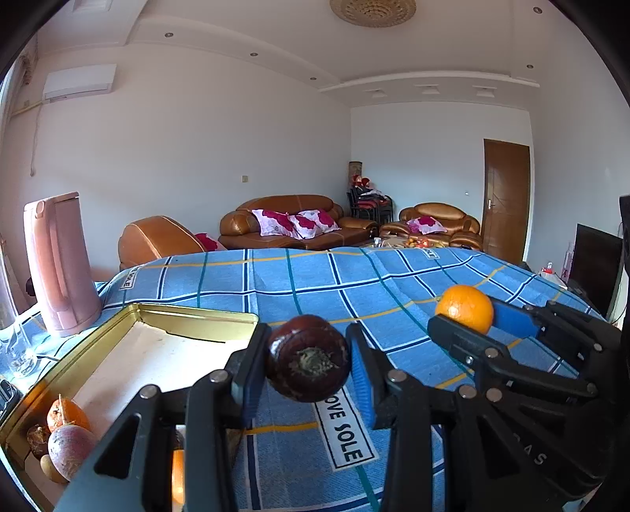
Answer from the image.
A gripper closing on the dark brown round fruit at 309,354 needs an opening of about 35 mm.
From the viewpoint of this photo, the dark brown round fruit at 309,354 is 94 mm away.
